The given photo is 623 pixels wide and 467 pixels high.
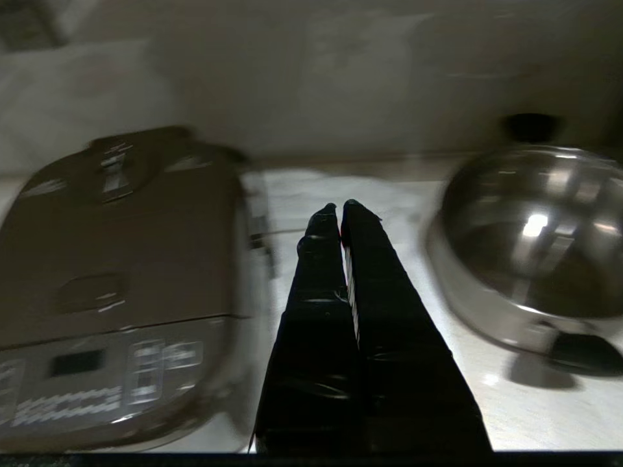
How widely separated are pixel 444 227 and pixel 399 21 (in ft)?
0.841

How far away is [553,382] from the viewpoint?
1.482 feet

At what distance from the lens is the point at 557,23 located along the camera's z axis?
0.485 m

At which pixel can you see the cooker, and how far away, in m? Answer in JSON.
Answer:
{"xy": [101, 279], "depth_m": 0.354}

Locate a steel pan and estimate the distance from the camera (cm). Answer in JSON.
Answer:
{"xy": [550, 240], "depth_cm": 52.3}

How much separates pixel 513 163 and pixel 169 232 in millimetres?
415

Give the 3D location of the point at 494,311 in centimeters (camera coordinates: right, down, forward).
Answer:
(18.7, 8.0, 42.8)

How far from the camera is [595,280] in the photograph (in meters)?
0.481

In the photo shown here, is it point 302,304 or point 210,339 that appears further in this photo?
point 210,339

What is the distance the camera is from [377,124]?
0.621 m

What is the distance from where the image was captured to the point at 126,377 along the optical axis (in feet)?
0.993

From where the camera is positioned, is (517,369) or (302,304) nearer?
(302,304)

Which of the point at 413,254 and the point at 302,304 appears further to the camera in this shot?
the point at 413,254

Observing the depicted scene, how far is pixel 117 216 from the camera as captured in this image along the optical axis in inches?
15.42

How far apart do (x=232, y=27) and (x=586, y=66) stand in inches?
17.50

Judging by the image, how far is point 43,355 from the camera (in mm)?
322

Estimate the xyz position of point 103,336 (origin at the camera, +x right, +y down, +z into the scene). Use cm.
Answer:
(-16.1, 8.0, 32.3)

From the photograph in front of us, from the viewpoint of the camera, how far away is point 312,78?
570mm

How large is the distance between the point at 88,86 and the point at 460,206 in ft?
1.767
